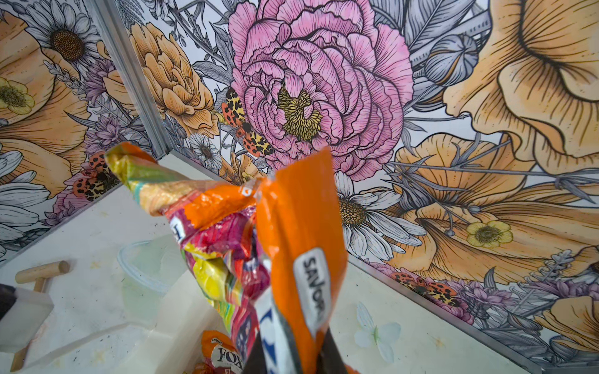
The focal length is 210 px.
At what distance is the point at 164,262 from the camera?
0.50m

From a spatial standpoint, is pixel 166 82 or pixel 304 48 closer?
pixel 304 48

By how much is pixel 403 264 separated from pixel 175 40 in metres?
0.69

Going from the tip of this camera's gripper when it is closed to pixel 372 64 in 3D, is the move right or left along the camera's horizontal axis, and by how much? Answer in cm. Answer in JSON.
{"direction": "right", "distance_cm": 11.0}

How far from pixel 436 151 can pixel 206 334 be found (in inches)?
18.29

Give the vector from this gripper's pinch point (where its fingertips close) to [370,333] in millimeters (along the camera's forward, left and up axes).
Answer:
(369, -171, -230)

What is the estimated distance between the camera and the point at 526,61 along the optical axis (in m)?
0.22

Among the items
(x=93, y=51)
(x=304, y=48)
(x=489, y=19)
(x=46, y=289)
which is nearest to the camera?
(x=489, y=19)

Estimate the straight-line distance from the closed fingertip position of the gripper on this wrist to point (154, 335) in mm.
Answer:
208

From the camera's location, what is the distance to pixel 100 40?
1.594 ft

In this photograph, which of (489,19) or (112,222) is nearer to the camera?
(489,19)

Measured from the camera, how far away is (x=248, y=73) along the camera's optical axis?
0.40 m

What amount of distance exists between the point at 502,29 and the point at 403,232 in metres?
0.32

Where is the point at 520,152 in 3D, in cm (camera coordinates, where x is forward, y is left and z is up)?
(26.3, -28.5, 5.5)

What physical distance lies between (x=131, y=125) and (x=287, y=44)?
1.841 ft

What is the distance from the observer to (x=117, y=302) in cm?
44.2

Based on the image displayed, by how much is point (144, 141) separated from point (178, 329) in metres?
0.64

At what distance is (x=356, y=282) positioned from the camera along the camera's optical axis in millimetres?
525

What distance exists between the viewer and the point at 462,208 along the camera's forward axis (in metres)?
0.34

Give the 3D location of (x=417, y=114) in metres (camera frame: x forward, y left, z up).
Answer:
(0.295, -0.175, 0.110)

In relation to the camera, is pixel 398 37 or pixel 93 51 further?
pixel 93 51

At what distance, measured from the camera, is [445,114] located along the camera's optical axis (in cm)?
27.9

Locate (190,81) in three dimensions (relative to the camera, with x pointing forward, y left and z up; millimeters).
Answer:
(489, 240, 255)

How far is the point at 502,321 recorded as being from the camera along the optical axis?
1.486 feet

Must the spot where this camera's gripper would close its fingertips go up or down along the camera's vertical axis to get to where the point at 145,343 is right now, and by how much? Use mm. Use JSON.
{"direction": "down", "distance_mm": 86}

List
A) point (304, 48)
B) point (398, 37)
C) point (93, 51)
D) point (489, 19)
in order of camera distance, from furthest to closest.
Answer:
point (93, 51)
point (304, 48)
point (398, 37)
point (489, 19)

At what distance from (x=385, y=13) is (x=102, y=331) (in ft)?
2.24
